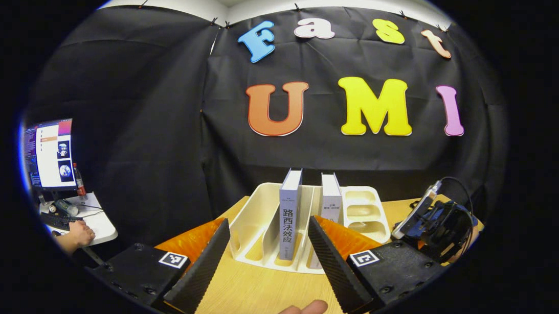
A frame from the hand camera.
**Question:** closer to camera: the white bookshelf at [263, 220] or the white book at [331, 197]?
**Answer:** Checking the white bookshelf at [263, 220] against the white book at [331, 197], the one with less depth is the white book.

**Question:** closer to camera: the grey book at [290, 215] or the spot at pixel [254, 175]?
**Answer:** Checking the grey book at [290, 215] against the spot at pixel [254, 175], the one with less depth is the grey book at [290, 215].

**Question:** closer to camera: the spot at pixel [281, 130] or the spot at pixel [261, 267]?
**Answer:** Checking the spot at pixel [281, 130] against the spot at pixel [261, 267], the one with less depth is the spot at pixel [261, 267].

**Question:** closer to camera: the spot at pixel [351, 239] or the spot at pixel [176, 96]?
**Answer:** Checking the spot at pixel [351, 239] against the spot at pixel [176, 96], the one with less depth is the spot at pixel [351, 239].

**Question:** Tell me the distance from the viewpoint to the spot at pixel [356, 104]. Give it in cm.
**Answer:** The camera sees the spot at pixel [356, 104] at a depth of 59.4 cm.

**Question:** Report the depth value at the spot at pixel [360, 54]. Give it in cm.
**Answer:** The estimated depth of the spot at pixel [360, 54] from the camera is 53.7 cm.

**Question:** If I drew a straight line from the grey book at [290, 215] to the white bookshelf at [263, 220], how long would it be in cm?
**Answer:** The segment joining the grey book at [290, 215] and the white bookshelf at [263, 220] has a length of 22.6 cm.

